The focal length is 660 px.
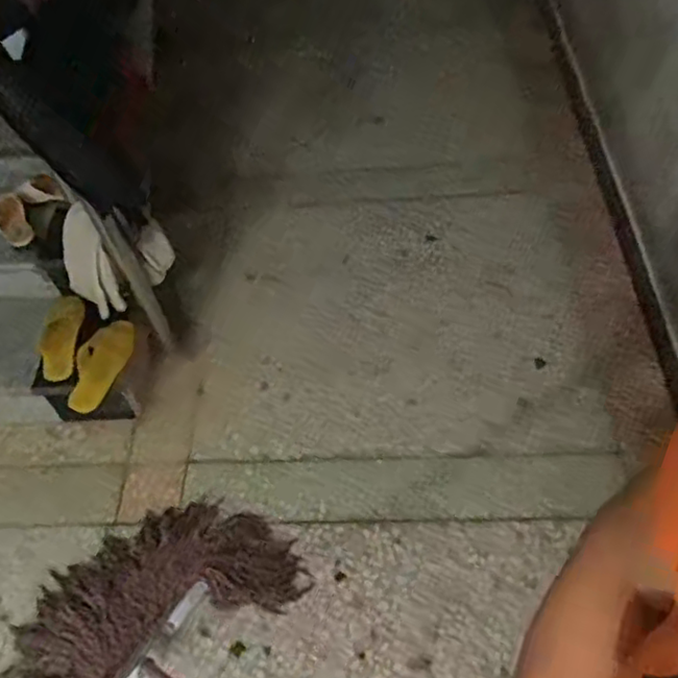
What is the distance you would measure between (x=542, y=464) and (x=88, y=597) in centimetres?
104.2

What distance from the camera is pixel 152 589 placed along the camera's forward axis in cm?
137.4

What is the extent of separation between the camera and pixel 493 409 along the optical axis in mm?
1587

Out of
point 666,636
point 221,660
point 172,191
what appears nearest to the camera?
point 666,636

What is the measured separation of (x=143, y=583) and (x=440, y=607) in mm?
621

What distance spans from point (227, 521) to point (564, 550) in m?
0.723

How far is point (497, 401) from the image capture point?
62.86 inches

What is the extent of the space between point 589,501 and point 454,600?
39.0 centimetres

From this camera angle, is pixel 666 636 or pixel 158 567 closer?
pixel 666 636

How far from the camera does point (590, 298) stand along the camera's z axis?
1.578 m

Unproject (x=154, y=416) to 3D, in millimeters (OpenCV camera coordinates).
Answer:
(-451, 190, 1610)

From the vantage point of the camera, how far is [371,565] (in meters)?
1.390

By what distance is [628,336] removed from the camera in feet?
5.180

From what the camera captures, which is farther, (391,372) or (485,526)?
(391,372)

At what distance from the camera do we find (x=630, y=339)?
1577mm

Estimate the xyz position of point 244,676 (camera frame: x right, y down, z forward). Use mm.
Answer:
(-183, 655, 1274)

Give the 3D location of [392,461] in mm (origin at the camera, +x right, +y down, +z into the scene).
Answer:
(123, 281, 1508)

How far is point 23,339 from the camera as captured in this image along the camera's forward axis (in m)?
1.672

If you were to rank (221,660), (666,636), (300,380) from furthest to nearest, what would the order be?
(300,380) → (221,660) → (666,636)

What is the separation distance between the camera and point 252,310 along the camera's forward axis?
5.445 ft

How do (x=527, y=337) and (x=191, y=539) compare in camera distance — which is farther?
(x=527, y=337)

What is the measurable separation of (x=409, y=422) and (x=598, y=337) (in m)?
0.505

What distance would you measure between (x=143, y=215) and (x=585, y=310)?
3.479 feet
